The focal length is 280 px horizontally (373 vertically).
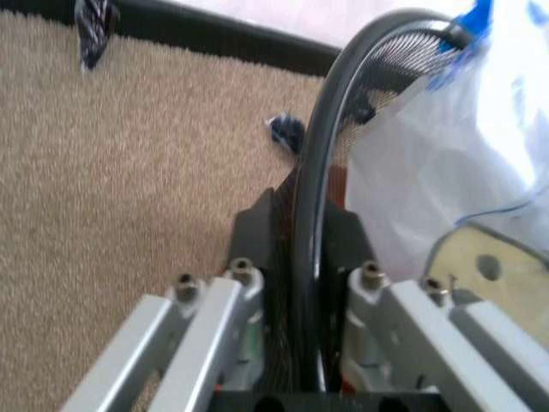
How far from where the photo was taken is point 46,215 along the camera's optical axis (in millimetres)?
264

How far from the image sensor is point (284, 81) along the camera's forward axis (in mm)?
432

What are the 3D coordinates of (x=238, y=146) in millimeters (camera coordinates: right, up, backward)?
(-43, 61, -373)

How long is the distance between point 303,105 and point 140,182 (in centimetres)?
25.6

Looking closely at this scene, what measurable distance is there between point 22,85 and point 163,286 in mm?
208

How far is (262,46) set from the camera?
1.304 ft

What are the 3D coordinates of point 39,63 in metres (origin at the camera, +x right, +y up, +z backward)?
(-0.244, 0.113, -0.291)

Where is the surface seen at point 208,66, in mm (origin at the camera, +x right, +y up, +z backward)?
(-85, 144, -378)

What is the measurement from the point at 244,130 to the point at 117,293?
0.700 ft

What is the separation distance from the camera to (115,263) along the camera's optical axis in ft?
0.915

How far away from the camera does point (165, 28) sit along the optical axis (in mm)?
342

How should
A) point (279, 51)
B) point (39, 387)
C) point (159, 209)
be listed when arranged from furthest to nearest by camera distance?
point (279, 51) → point (159, 209) → point (39, 387)

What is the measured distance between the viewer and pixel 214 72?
1.248ft

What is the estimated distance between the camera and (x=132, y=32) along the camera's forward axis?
335 mm

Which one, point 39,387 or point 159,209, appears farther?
point 159,209

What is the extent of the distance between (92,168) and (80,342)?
0.129 meters

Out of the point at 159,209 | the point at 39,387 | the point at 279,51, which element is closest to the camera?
the point at 39,387

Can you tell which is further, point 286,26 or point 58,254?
point 286,26

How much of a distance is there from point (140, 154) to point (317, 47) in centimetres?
28.3

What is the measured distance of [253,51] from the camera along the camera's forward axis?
399 mm

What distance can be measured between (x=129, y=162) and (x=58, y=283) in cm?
11.1

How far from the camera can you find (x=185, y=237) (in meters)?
0.315
